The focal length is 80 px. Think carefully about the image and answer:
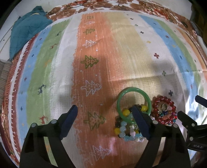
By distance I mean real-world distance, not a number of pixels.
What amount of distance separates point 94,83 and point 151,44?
0.729 ft

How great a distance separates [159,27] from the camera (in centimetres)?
25.0

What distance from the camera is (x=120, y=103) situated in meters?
0.153

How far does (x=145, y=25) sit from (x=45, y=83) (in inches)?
17.16

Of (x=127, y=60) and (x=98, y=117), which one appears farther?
(x=127, y=60)

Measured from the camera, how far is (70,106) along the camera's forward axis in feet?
0.488

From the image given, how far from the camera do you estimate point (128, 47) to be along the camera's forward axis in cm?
19.8

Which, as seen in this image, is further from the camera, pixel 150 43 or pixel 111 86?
pixel 150 43

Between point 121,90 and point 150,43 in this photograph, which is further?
point 150,43

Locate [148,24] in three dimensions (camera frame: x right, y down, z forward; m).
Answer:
(0.208, -0.286, 0.250)

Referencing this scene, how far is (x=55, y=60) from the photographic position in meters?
0.193

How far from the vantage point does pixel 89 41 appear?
0.687 ft

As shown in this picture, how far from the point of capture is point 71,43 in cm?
21.0

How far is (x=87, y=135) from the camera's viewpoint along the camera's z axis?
12.8 cm

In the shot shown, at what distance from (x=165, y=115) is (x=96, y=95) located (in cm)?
16.7

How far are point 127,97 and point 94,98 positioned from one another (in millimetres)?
67

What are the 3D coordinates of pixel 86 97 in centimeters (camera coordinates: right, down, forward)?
(-3.7, 2.5, 15.6)
